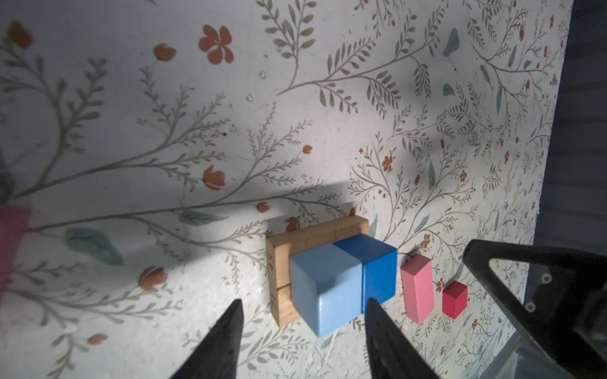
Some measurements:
Query: Project the fingertip-to-light blue cube at pixel (x=323, y=289) vector onto the approach axis: how long is it (cm)?
Result: 1.0 cm.
Query: Is the light blue cube at pixel (x=323, y=289) on the gripper's right or left side?
(a) left
(b) right
Result: b
Query: Compute the distance along the gripper's forward axis from the finger tips to the dark blue cube at pixel (x=378, y=265).
(a) 2.9 cm
(b) 6.0 cm
(c) 1.4 cm
Result: a
Query: distance left right from fingers to the dark blue cube at pixel (x=378, y=265)?
(a) left 4.3 cm
(b) right 4.3 cm
Result: b
